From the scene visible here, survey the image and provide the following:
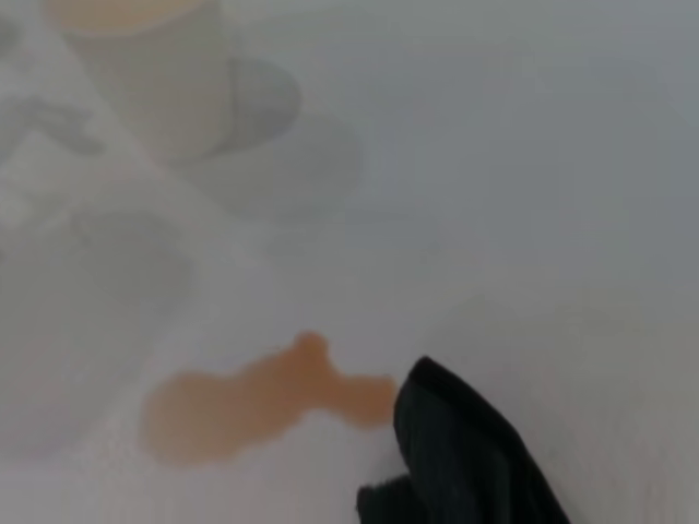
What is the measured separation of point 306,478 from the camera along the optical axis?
239 mm

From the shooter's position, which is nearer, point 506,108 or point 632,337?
point 632,337

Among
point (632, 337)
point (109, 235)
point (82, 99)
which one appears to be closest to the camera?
point (632, 337)

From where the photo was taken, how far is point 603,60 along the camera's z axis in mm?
357

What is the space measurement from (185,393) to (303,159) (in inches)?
5.13

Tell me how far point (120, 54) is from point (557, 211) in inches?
7.78

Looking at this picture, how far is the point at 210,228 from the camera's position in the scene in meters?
0.308

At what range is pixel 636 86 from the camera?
0.345 m

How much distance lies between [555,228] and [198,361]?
165 mm

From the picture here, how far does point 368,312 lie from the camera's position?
0.278m

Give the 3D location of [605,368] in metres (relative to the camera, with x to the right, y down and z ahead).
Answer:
(0.096, 0.041, 0.258)

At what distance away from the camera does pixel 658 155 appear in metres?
0.318

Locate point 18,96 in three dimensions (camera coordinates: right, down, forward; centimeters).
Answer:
(-18.7, -9.2, 36.8)

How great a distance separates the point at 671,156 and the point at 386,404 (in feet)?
0.605

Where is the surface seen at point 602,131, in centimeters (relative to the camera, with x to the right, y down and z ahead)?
(12.1, -6.5, 32.8)

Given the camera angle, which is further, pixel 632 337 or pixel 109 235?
pixel 109 235

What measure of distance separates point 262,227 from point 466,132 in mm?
114

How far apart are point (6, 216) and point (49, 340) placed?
78mm

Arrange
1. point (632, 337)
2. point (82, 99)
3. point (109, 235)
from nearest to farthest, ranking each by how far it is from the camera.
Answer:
point (632, 337)
point (109, 235)
point (82, 99)

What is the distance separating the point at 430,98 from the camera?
34.9 centimetres

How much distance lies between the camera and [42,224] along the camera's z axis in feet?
1.032

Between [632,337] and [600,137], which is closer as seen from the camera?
[632,337]

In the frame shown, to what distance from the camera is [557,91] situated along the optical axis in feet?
1.137
